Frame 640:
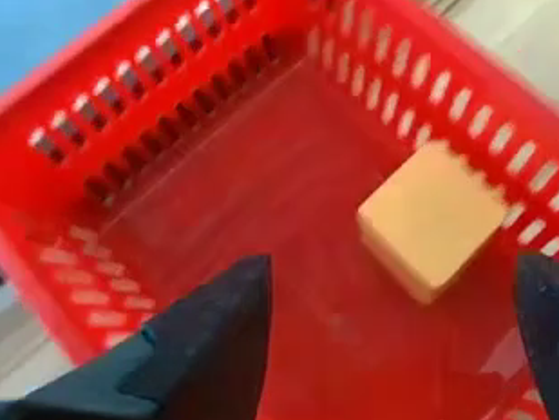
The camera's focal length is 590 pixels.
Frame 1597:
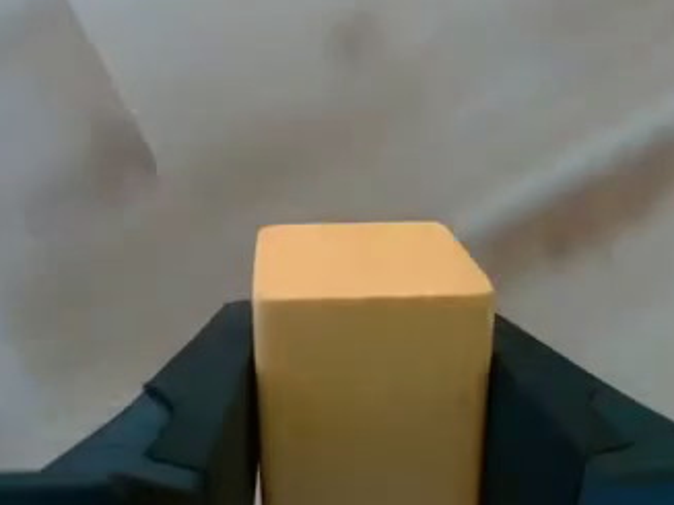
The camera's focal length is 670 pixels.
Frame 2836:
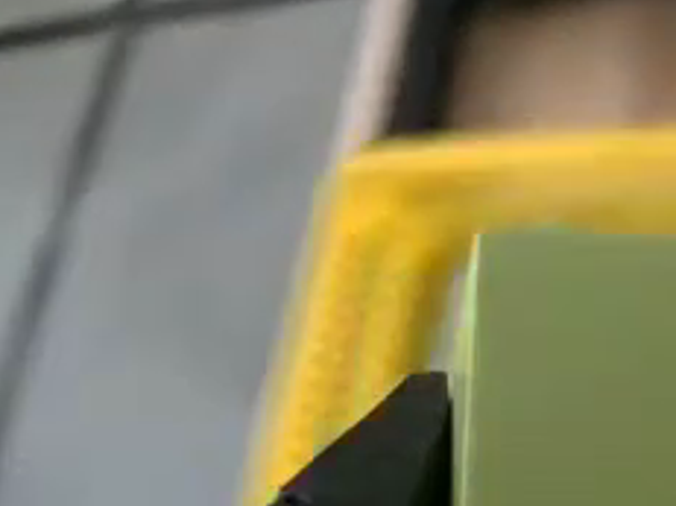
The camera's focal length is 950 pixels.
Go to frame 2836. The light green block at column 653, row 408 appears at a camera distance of 7 cm.
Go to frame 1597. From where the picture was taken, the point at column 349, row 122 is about 15 cm away.
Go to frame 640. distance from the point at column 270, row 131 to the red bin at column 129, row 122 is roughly 5 cm
